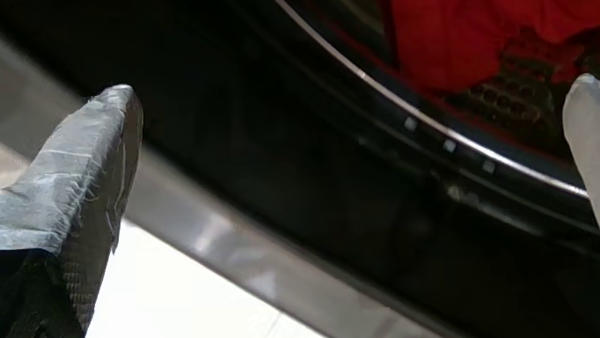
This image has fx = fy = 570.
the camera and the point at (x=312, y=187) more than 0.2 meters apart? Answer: yes
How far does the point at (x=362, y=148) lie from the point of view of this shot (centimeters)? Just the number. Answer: 34
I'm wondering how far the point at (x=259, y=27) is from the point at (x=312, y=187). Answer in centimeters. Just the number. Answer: 10
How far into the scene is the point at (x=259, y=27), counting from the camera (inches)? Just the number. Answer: 12
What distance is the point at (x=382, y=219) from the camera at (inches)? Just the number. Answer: 13
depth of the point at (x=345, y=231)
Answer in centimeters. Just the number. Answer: 33
